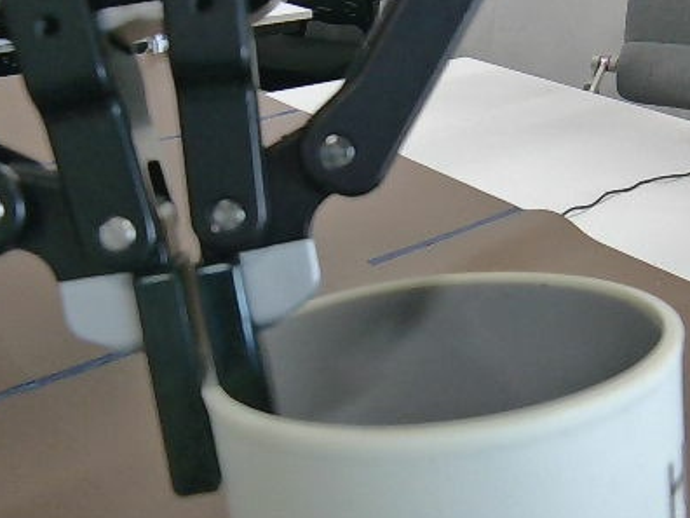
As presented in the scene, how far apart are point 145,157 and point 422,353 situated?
6.6 centimetres

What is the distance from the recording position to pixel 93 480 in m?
0.471

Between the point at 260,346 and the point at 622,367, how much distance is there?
0.204 ft

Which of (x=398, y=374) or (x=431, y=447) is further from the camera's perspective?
(x=398, y=374)

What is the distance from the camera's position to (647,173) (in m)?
1.159

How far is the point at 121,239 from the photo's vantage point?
12.0 cm

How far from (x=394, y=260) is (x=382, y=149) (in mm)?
589

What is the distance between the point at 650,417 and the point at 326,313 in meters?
0.063

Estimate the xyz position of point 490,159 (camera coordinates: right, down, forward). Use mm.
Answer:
(219, -149, 1204)

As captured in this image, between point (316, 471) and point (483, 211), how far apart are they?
714mm

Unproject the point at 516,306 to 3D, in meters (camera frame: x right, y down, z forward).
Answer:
(0.032, 0.009, 0.150)

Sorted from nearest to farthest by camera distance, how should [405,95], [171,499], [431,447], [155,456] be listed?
[431,447], [405,95], [171,499], [155,456]

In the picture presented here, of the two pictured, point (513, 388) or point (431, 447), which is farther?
point (513, 388)

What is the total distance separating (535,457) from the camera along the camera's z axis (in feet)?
0.324

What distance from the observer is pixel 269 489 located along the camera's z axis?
10.9 cm

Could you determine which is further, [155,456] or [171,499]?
[155,456]

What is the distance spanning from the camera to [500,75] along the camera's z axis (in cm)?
162.3

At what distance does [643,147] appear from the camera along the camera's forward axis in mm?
1254

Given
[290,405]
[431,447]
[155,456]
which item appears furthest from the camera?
[155,456]

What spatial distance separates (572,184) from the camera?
1.126 m

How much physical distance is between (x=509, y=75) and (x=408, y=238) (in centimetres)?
98.4

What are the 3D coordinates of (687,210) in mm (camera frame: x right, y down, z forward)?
(450, -64, 1046)

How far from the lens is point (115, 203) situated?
11.9 centimetres
